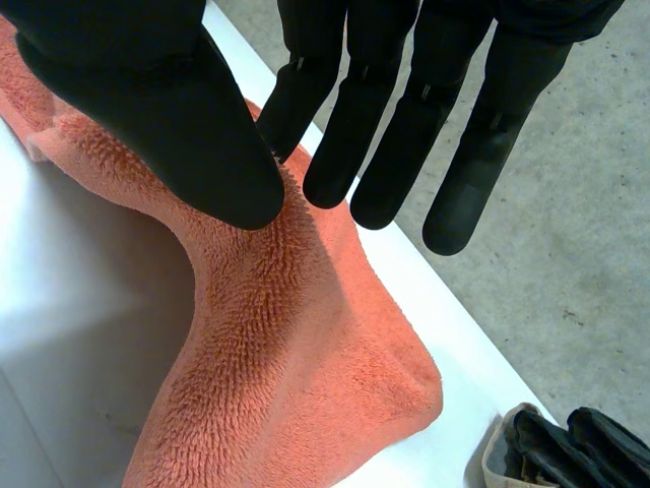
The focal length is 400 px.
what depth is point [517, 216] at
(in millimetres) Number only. 552
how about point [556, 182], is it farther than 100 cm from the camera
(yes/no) no
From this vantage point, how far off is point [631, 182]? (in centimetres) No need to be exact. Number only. 49
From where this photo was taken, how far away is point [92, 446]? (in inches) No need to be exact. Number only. 6
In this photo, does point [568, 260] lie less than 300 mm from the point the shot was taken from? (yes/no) no
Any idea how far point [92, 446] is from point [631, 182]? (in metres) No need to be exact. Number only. 0.60
